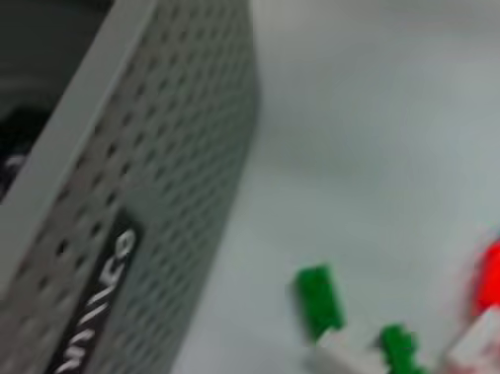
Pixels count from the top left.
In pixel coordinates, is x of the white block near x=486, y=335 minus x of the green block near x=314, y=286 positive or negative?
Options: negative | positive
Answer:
positive
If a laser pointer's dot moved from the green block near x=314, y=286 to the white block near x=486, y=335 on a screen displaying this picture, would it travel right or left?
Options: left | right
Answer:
right
